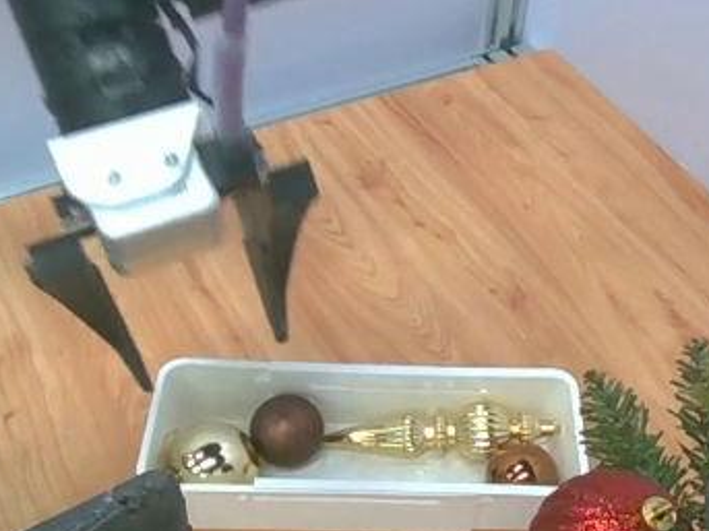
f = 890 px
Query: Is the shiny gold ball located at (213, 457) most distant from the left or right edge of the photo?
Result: right
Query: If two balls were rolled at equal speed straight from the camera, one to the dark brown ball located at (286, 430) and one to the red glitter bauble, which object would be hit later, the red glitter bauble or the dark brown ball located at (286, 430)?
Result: the dark brown ball
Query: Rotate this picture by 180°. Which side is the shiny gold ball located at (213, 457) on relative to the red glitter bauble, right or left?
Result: right
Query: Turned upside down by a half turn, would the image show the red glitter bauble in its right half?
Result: no
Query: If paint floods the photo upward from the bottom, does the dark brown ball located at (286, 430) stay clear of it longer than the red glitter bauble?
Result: yes
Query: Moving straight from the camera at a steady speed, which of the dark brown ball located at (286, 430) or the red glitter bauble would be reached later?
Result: the dark brown ball
